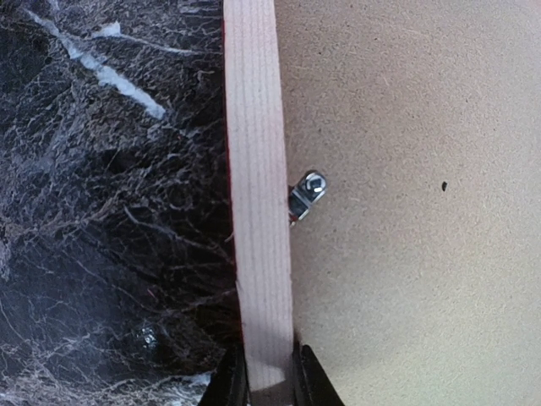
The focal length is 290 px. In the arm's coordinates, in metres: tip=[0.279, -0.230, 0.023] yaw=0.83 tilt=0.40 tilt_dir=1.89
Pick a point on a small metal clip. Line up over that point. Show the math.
Small metal clip: pixel (310, 188)
Spot straight below the gripper: (270, 357)
Gap right in the image ~ 0.014 m
Gap up in the image ~ 0.059 m
Image right, in the arm's axes = (cos(yaw), sin(yaw)) = (cos(0.83), sin(0.83)) = (0.675, 0.738)
Image up, in the arm's axes = (-sin(yaw), cos(yaw)) = (-0.738, 0.675)
Move = gap right * image right + gap up * image up = 0.014 * (0.675, 0.738) + 0.059 * (-0.738, 0.675) = (-0.034, 0.050) m
Target = tip + move = (0.279, -0.230) + (-0.034, 0.050) = (0.245, -0.180) m
Distance to move = sqrt((-0.034)**2 + 0.050**2) = 0.060 m
Lined up already (within 0.02 m)? 0.060 >= 0.02, so no
